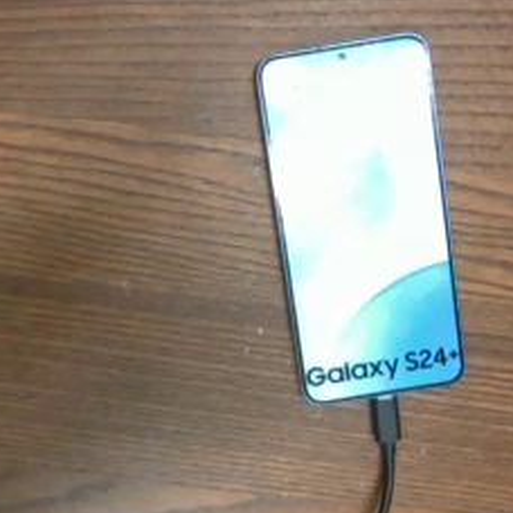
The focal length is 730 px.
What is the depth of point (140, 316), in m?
0.338
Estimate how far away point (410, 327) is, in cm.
33.2
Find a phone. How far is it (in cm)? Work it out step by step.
Location: (347, 93)
Endpoints: (340, 44), (388, 392)
Apparent size = √((388 - 340)² + (392 - 44)²) = 351 px
True size ≈ 15.6 cm
Depth = focal length × true size / apparent size = 730 × 15.6 / 351 = 32.4 cm
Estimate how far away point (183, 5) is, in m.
0.321
